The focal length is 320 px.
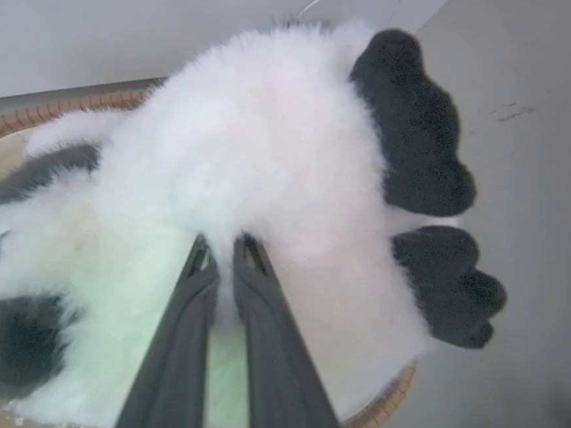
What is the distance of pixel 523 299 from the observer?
0.446m

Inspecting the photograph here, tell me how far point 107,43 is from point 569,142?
2.068 feet

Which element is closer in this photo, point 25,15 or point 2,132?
point 2,132

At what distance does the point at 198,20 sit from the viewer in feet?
0.882

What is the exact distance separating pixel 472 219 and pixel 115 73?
0.461 metres

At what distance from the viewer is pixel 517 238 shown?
462mm

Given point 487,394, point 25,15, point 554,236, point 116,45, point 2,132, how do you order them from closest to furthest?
1. point 2,132
2. point 25,15
3. point 116,45
4. point 487,394
5. point 554,236

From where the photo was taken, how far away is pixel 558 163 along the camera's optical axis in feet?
1.659

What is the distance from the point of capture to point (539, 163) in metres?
0.497

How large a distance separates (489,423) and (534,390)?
75 mm

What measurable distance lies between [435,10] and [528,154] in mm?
266

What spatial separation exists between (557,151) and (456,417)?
15.57 inches

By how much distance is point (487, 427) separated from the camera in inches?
15.87

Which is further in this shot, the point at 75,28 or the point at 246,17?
the point at 246,17

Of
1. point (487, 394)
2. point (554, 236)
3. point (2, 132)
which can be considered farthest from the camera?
point (554, 236)

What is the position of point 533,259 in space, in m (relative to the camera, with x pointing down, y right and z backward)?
(0.059, 0.320, -0.462)

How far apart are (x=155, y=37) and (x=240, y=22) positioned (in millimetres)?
79

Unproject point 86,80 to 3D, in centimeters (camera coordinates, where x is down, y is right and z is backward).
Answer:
(-14.0, -20.6, -30.2)

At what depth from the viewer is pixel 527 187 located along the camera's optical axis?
48.3 cm

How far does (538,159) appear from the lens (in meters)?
0.498

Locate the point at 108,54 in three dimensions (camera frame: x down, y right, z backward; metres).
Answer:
(-0.150, -0.166, -0.275)

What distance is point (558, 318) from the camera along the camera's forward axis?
0.455 m

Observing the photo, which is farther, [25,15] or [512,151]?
[512,151]
